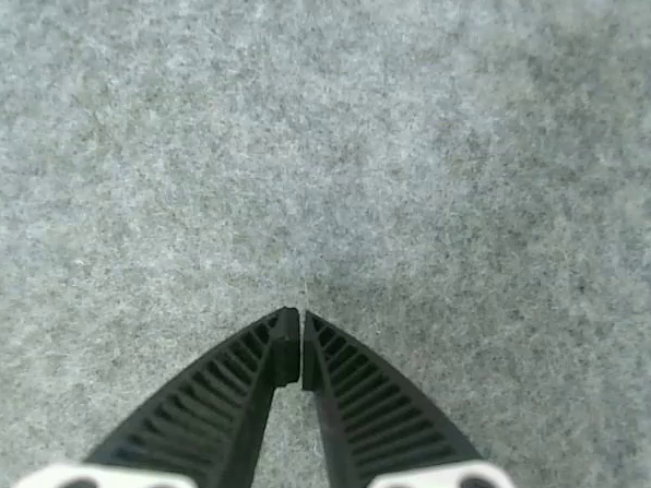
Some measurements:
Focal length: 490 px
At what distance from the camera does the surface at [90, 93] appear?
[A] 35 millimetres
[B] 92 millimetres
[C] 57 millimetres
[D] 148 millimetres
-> D
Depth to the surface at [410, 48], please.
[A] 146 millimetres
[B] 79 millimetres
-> A
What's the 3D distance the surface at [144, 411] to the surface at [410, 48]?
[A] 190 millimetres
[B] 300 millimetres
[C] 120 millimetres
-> C
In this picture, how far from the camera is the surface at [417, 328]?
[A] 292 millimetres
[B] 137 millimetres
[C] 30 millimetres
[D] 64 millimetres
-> B
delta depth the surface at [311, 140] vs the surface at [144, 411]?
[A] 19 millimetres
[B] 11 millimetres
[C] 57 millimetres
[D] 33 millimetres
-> C
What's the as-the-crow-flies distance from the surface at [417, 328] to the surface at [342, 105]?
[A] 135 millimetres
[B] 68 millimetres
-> B
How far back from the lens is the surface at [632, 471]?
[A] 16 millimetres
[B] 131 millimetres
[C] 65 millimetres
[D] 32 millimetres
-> B
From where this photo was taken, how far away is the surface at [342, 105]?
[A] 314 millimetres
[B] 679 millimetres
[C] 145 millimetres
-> C
